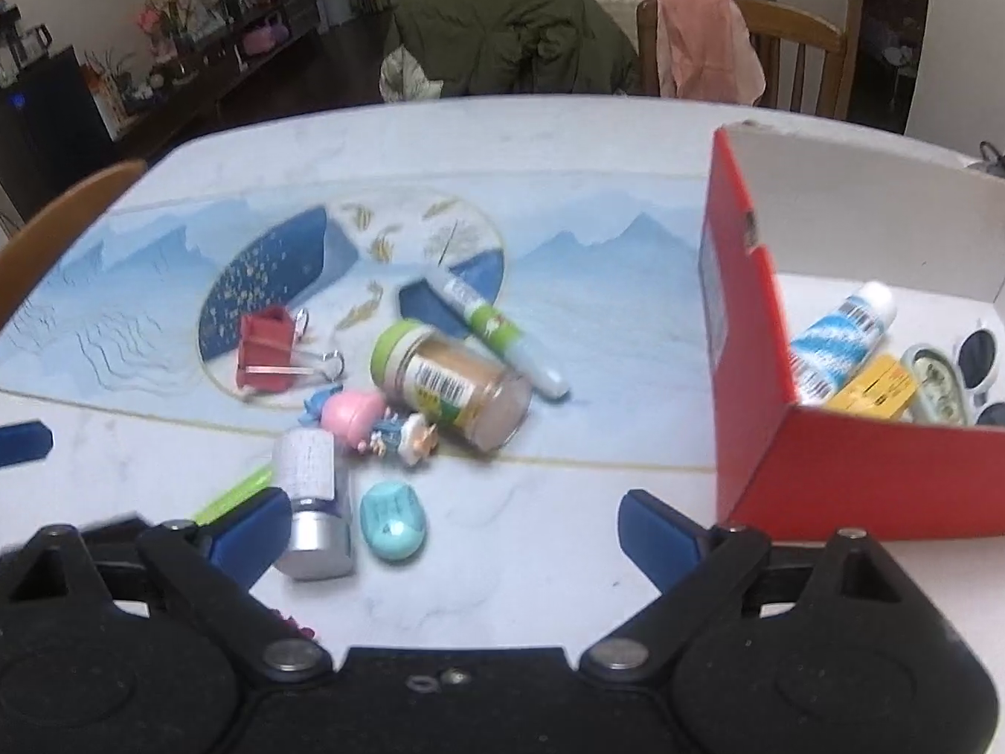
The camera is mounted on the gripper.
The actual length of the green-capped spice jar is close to 0.088 metres.
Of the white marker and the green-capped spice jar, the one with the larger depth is the white marker.
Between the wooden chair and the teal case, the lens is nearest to the teal case.
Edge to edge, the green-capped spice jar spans 0.041 metres.
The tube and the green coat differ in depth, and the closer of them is the tube.
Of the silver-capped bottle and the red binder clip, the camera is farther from the red binder clip.
